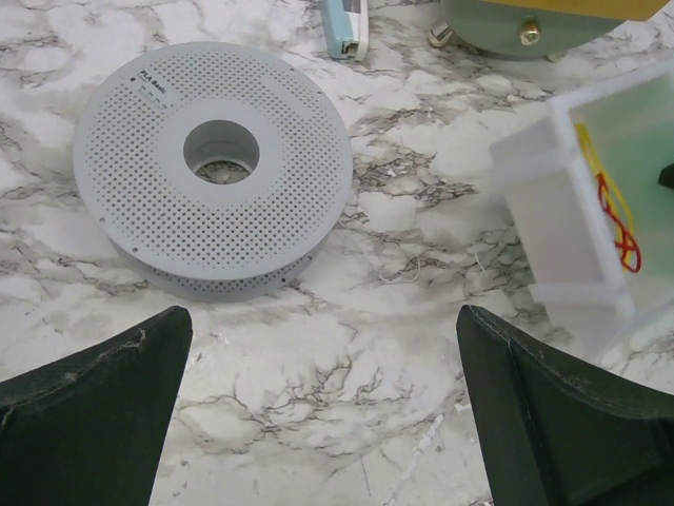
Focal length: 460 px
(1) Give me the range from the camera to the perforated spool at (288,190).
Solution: Its depth is about 34.1cm.
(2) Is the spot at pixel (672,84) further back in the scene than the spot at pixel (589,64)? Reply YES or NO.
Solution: NO
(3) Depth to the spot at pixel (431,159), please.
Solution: The spot at pixel (431,159) sits about 45.9cm away.
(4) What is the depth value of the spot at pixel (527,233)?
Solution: Looks like 33.4cm.
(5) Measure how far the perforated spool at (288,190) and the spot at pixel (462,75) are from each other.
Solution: approx 28.6cm
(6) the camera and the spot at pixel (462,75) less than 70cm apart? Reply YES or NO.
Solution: YES
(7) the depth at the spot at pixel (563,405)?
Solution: 7.8cm from the camera.
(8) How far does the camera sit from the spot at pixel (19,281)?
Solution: Looks like 34.3cm.
